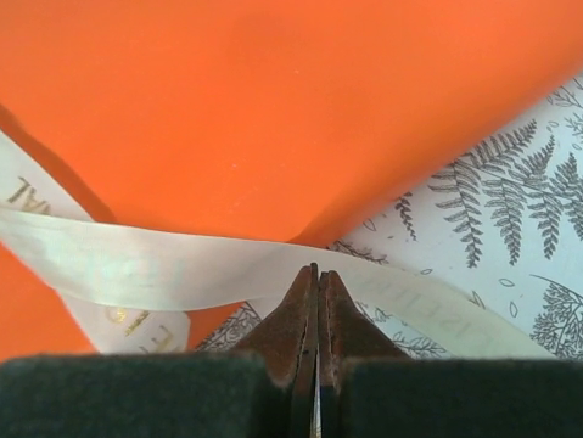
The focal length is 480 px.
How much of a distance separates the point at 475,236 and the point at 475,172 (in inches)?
1.36

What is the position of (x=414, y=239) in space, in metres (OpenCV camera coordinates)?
(0.057, 0.009, 0.219)

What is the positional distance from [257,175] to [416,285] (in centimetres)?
8.4

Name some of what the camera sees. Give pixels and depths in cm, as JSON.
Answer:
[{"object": "orange paper cone", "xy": [300, 76], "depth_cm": 20.6}, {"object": "cream ribbon", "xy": [143, 260], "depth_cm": 15.6}]

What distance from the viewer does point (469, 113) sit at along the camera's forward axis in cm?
19.8

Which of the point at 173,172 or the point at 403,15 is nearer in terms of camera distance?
the point at 173,172

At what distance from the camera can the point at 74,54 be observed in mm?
210

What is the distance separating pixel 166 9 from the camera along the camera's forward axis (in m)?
0.223

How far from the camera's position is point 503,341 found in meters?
0.198

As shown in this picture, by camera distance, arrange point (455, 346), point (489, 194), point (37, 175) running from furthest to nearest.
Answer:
point (489, 194), point (455, 346), point (37, 175)

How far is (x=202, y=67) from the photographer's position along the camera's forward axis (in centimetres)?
21.0

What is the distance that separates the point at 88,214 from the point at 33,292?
0.031 m

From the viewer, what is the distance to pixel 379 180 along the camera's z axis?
0.187 meters

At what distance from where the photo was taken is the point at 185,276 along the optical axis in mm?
156

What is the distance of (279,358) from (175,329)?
0.267ft

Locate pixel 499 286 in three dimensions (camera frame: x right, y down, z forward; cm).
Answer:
(9.4, 3.1, 20.9)

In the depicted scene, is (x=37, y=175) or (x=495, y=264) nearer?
(x=37, y=175)

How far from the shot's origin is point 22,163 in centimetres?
18.0
